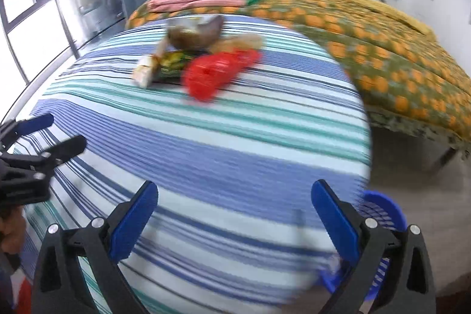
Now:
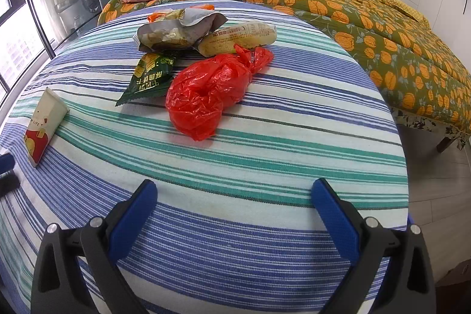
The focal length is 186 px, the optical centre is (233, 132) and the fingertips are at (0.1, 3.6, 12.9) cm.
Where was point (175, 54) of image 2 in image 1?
[193, 53]
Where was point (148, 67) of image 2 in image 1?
[173, 60]
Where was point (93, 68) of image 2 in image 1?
[127, 61]
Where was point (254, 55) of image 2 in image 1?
[245, 54]
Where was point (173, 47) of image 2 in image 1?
[191, 48]
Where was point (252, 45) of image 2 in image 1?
[246, 48]
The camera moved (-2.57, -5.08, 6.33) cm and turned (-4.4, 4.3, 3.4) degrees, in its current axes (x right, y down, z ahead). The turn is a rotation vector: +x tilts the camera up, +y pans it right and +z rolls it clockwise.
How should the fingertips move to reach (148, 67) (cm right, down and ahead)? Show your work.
Same point in image 1: (173, 60)
Lens distortion: too large to triangulate
Estimated depth ≈ 16.3 cm
Right of the camera ≈ -8.4 cm
Down from the camera ≈ -6.4 cm
Offset = (right, down, depth) − fingertips = (-8.4, -6.4, 16.3) − (0.1, 3.6, 12.9) = (-8.5, -10.0, 3.4) cm
Between the fingers? no
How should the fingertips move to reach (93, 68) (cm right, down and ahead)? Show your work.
Same point in image 1: (127, 61)
Lens distortion: large, but it mostly cancels out here
Without the rotation = (127, 61) rotated by (4.4, -4.3, -3.4) degrees = (99, 48)
Shift in y = 48 − 68 = -20 px
Pixels from centre = 48 − 132 = -84 px
Depth = (focal length × move down − pixels from centre × move ahead) / shift = (186 × (-5.08) − (-84) × 6.33) / (-20) = (-944.88 − (-531.72)) / (-20) = -413.16 / (-20) = 20.7 cm
Right of the camera ≈ -20.9 cm
Down from the camera ≈ -9.5 cm
Offset = (right, down, depth) − fingertips = (-20.9, -9.5, 20.7) − (0.1, 3.6, 12.9) = (-21.0, -13.1, 7.8) cm
Between the fingers? no
